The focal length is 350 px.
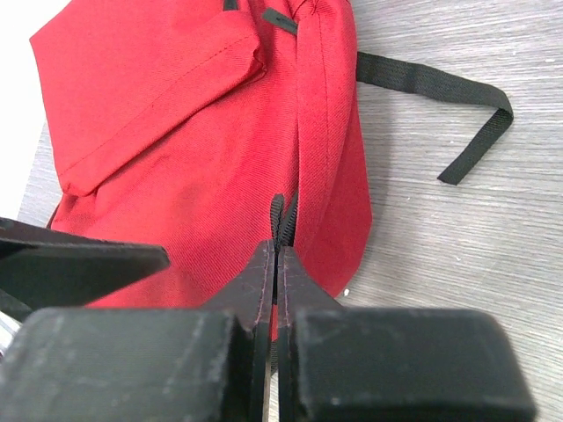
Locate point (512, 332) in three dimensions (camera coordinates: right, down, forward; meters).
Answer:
(0.137, 0.073, 0.204)

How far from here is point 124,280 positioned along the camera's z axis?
0.606ft

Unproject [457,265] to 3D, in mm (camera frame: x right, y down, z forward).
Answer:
(115, 36, 225)

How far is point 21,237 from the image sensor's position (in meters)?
0.144

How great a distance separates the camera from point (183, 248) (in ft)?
0.707

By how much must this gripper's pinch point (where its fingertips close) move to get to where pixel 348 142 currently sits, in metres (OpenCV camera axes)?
(0.040, -0.056, 0.046)

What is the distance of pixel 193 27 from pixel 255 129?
9.3cm

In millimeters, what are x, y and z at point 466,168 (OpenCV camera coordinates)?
(123, -28, 230)

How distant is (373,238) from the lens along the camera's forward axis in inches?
10.10

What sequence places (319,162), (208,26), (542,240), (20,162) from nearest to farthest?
(319,162), (542,240), (208,26), (20,162)

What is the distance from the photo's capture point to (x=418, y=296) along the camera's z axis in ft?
0.768

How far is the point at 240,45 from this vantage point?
224 millimetres

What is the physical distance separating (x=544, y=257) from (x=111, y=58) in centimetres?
34.2

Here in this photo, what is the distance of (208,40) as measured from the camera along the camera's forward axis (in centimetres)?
23.3

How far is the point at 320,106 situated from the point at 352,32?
0.062m

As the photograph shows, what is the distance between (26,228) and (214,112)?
0.430ft

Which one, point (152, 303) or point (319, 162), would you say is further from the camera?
point (152, 303)

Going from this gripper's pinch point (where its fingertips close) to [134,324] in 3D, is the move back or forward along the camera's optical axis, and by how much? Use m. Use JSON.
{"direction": "back", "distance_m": 0.116}

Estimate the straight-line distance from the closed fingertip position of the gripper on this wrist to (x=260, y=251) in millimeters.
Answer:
18

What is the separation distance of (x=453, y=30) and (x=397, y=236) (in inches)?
6.21

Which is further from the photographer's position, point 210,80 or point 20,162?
point 20,162

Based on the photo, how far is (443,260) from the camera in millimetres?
230

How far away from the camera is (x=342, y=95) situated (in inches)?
7.58

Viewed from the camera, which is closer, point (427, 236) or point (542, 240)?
point (542, 240)

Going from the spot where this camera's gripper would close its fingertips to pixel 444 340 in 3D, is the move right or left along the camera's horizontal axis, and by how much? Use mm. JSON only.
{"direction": "right", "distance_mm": 18}

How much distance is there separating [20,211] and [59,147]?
362mm

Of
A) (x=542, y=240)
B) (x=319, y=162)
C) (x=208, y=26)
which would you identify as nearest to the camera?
(x=319, y=162)
